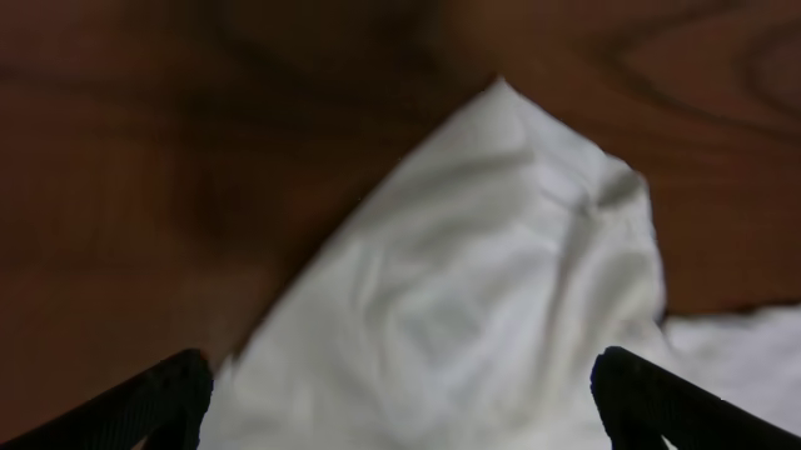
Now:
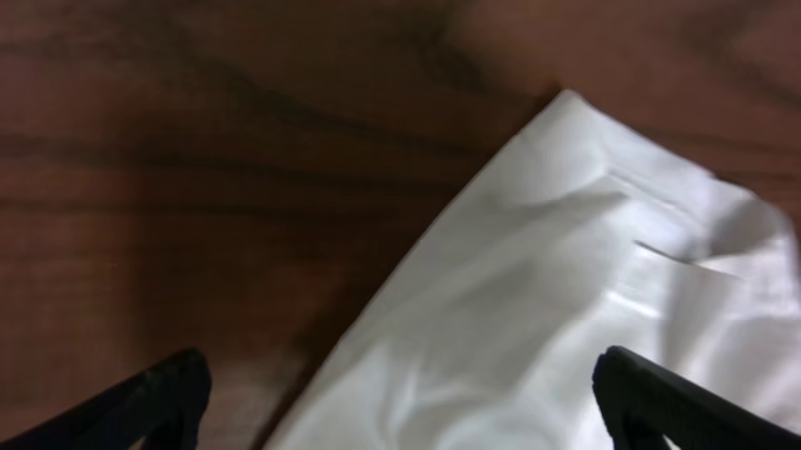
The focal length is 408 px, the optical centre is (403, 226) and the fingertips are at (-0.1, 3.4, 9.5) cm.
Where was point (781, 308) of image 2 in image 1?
[642, 247]
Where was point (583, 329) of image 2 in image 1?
[502, 249]
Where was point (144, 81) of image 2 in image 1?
[191, 54]
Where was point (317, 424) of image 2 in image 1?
[304, 301]
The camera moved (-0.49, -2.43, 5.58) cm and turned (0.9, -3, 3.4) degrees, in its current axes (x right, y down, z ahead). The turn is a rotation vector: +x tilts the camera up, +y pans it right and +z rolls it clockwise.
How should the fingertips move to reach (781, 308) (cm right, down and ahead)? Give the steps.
Same point in image 1: (642, 247)
Lens distortion: small
With the camera's turn undone = (642, 247) rotated by (-0.9, 3, -3.4) degrees = (673, 239)
Shift in x = 673 - 781 = -108 px
Pixels from centre = 673 - 403 = 270 px
Depth = (focal length * move right - pixels from centre * move ahead) / shift = (408 * (-0.49) - 270 * 5.58) / (-108) = (-199.92 - 1506.6) / (-108) = -1706.52 / (-108) = 15.8 cm
Right of the camera: about 14.8 cm
Down from the camera: about 3.2 cm
Offset = (right, down, depth) - fingertips = (14.8, 3.2, 15.8) - (-0.1, 3.4, 9.5) = (14.9, -0.2, 6.3) cm
If I closed now, would that point be between the fingertips? no
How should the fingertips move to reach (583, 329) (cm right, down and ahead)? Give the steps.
Same point in image 1: (502, 249)
Lens distortion: small
With the camera's turn undone = (502, 249) rotated by (-0.9, 3, -3.4) degrees = (526, 249)
Shift in y = 249 - 329 = -80 px
Pixels from centre = 249 - 226 = 23 px
Depth = (focal length * move down - pixels from centre * move ahead) / shift = (408 * (-2.43) - 23 * 5.58) / (-80) = (-991.44 - 128.34) / (-80) = -1119.78 / (-80) = 14.0 cm
Right of the camera = (x - centre x) * depth / focal length = (583 - 403) * 14.0 / 408 = 6.2 cm
Down from the camera = (y - centre y) * depth / focal length = (329 - 226) * 14.0 / 408 = 3.5 cm
Offset = (right, down, depth) - fingertips = (6.2, 3.5, 14.0) - (-0.1, 3.4, 9.5) = (6.3, 0.1, 4.5) cm
If I closed now, would that point be between the fingertips? no
